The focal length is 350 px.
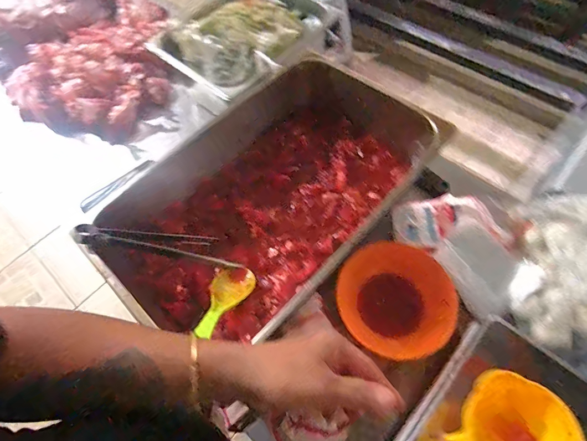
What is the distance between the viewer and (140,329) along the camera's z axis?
0.322 meters

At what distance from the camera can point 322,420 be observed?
46.2 cm

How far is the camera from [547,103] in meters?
1.595

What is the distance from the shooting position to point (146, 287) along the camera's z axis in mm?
531

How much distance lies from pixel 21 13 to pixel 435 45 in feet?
5.865

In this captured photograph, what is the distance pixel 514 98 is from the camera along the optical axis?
5.567 ft

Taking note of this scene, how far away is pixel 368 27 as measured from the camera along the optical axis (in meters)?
1.938

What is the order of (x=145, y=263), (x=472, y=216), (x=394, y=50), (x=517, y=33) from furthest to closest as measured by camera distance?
1. (x=394, y=50)
2. (x=517, y=33)
3. (x=472, y=216)
4. (x=145, y=263)

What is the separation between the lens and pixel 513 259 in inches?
21.61

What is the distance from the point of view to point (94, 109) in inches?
30.13

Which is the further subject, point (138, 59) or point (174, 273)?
point (138, 59)

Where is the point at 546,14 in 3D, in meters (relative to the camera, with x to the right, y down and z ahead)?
(1.163, -0.944, 1.610)

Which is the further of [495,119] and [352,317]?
[495,119]

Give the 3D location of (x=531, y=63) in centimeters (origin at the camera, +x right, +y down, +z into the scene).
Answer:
(111.8, -73.6, 165.0)

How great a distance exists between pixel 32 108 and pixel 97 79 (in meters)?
0.151

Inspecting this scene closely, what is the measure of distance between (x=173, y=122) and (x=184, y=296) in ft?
1.452

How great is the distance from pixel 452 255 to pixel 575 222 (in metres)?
0.189

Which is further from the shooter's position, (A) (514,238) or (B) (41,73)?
(B) (41,73)

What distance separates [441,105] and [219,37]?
1.608 m

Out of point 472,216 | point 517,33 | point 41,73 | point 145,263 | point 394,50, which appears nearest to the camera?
point 145,263

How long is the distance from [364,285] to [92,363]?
39.2 cm

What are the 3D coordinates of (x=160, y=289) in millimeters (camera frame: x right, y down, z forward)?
(-204, 106, 539)

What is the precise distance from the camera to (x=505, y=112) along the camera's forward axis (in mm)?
1722
